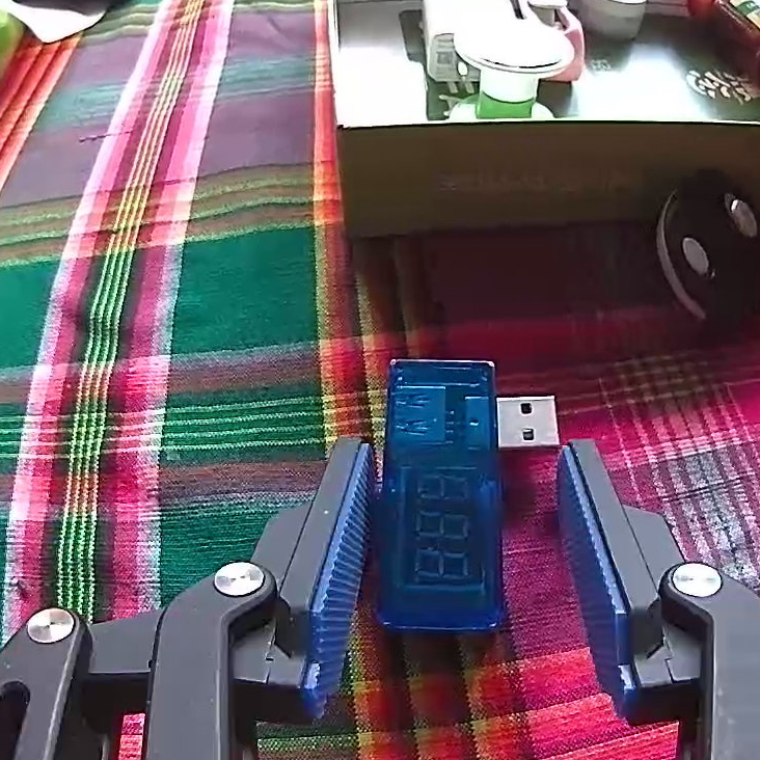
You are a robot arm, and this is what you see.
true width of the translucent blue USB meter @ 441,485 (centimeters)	2.2
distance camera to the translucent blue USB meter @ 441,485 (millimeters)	115
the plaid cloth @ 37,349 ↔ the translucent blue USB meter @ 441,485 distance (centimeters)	11.1
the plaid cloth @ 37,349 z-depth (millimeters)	140
